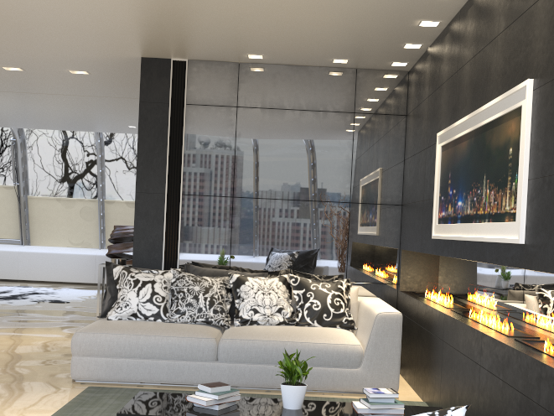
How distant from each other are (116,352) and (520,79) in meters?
3.69

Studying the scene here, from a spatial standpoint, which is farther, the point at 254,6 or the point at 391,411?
the point at 254,6

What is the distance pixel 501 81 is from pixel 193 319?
11.0 ft

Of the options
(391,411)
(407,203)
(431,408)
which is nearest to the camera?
(391,411)

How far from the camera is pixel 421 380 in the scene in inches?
232

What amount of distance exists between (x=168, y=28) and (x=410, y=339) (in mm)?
3342

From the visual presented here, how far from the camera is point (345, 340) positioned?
19.5 feet

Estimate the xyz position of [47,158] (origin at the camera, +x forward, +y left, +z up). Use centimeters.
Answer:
(1495, 457, 98)

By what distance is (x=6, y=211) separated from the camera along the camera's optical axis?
15.2 metres

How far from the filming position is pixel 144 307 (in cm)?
636

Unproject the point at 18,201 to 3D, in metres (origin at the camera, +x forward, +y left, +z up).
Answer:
(14.96, 5.16, 0.12)

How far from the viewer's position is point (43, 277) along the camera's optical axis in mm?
14822

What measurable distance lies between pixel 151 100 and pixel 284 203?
1633mm

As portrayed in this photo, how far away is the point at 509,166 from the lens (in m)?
3.89

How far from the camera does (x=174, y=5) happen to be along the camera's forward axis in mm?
5554

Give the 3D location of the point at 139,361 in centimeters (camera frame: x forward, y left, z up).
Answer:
(584, 109, -122)

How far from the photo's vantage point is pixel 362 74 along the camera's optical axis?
288 inches

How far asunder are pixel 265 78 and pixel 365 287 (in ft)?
7.41

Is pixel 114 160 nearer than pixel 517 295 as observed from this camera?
No

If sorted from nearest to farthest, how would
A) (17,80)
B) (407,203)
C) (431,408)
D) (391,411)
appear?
(391,411) → (431,408) → (407,203) → (17,80)

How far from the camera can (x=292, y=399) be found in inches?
178

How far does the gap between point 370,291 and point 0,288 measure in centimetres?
837

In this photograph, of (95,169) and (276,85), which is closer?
(276,85)
